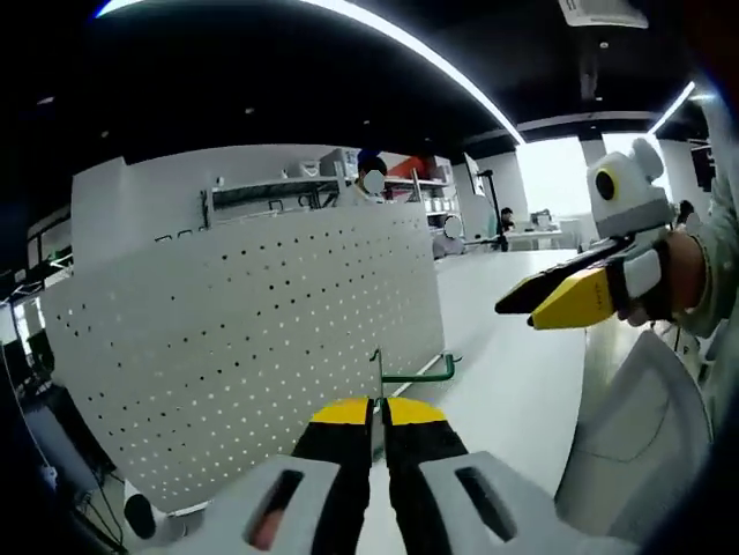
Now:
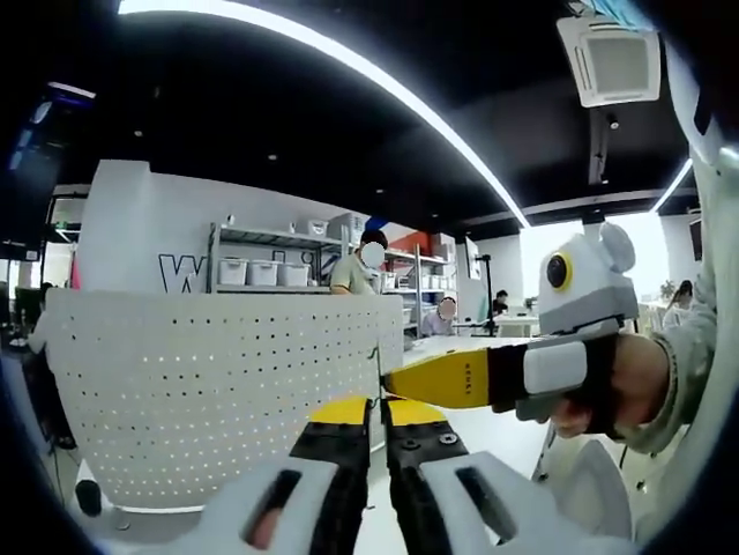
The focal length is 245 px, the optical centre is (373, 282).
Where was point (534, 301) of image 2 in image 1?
[539, 215]
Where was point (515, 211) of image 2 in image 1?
[509, 128]
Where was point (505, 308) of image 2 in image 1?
[511, 224]
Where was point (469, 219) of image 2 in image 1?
[463, 139]
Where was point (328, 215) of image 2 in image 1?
[318, 155]
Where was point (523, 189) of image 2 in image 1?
[515, 106]
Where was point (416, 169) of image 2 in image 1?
[401, 95]
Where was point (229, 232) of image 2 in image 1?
[221, 195]
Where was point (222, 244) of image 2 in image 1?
[217, 209]
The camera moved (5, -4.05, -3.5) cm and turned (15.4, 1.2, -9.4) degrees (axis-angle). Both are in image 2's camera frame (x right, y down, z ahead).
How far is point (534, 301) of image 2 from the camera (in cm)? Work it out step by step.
In image 1: (539, 215)
Lens distortion: too large to triangulate
Depth: about 333.6 cm
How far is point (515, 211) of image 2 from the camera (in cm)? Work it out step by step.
In image 1: (509, 128)
Lens distortion: too large to triangulate
Depth: about 372.7 cm
